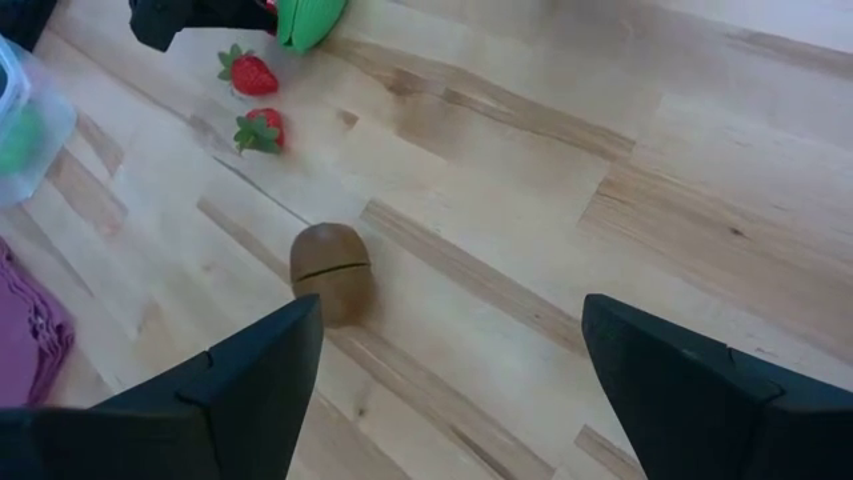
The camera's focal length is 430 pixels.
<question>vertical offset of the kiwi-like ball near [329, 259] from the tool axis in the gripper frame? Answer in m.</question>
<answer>Down: 0.046 meters</answer>
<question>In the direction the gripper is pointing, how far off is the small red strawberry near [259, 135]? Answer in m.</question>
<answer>0.230 meters</answer>
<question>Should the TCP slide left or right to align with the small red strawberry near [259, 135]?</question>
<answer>Left</answer>
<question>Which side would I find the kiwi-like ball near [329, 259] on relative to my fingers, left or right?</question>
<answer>Left</answer>
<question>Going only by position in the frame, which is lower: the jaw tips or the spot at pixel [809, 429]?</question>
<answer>The spot at pixel [809, 429]</answer>
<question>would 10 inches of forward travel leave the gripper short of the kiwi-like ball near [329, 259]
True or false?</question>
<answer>False</answer>
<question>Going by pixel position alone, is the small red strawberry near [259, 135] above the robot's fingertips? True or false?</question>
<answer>True</answer>
